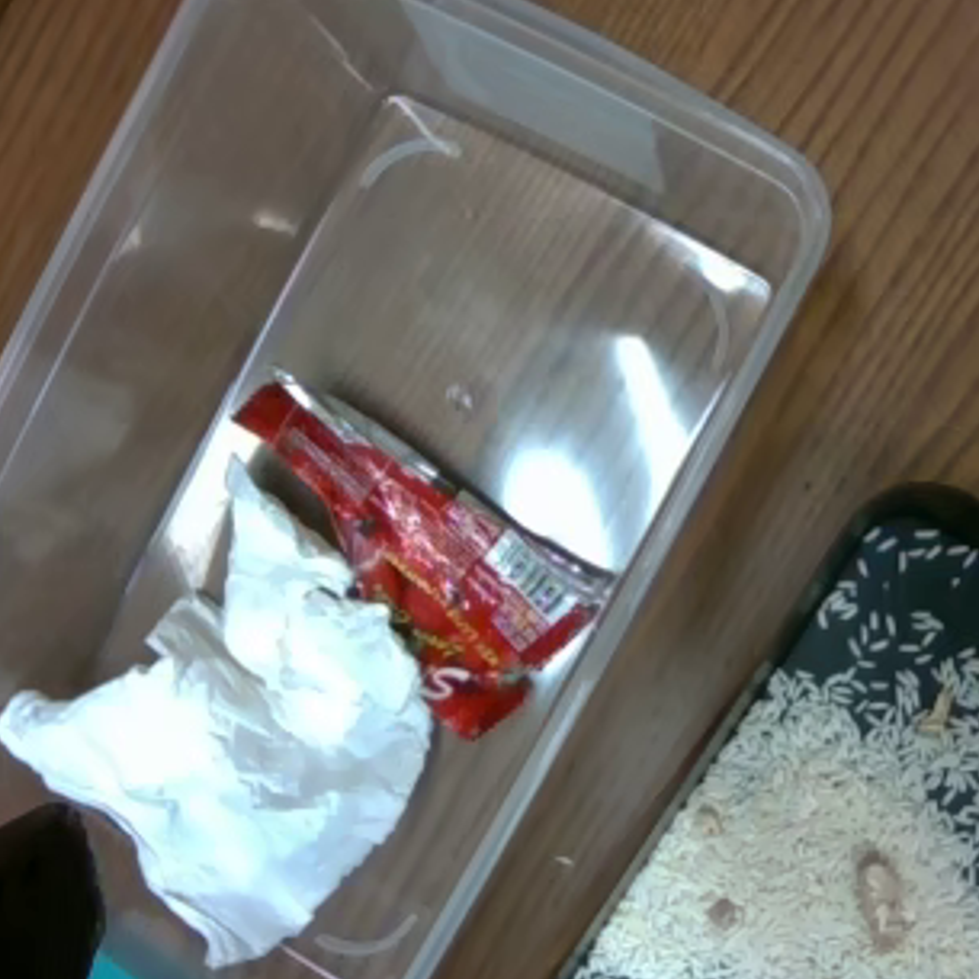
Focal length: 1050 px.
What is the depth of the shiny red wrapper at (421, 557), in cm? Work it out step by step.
Actual size ≈ 12.7 cm
Endpoints: (248, 405), (544, 665)
Apparent size = sqrt((544 - 248)^2 + (665 - 405)^2) = 394 px
Depth = focal length * actual size / apparent size = 1050 * 12.7 / 394 = 33.8 cm
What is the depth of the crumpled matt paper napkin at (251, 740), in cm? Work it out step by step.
Actual size ≈ 10.4 cm
Endpoints: (147, 639), (368, 853)
Apparent size = sqrt((368 - 147)^2 + (853 - 639)^2) = 308 px
Depth = focal length * actual size / apparent size = 1050 * 10.4 / 308 = 35.5 cm
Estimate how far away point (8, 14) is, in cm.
40.5
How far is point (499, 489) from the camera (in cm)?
36.3
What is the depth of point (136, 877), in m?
0.381
